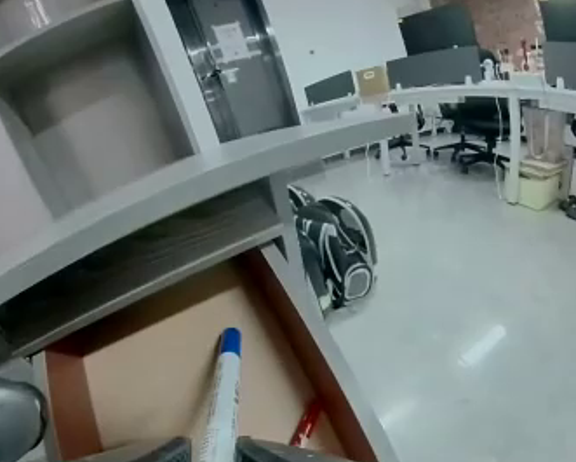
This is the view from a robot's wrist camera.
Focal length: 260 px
Query: For my depth test, please say which of the point at [308, 95] and the open drawer @ [112, 384] is the farther object.
Result: point at [308, 95]
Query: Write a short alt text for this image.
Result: A tilted wrist-camera view of a gripper at an open desk drawer, with an office in the background.
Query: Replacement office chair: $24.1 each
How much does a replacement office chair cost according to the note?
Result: The note says a replacement office chair costs $24.1.
Query: How far would I have to move to get from the point at [258, 407] to the point at [359, 375] in a straight line? Answer in mm.
Result: 716
Query: Find the depth of the point at [258, 407]. Answer in mm.
Result: 162
Query: Work out how far the red pen @ [305, 426] is from the camera's viewpoint. Answer in mm.
Result: 154
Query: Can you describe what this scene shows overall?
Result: The camera looks down at a grey desk unit with an open drawer holding writing tools, and the gripper is at the bottom edge. Beyond it is an office with a shiny pale floor, a black and white bag, desks with dark screens or dividers, and office chairs.
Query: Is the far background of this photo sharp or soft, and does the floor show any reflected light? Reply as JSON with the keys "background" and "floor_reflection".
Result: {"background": "soft", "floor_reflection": true}
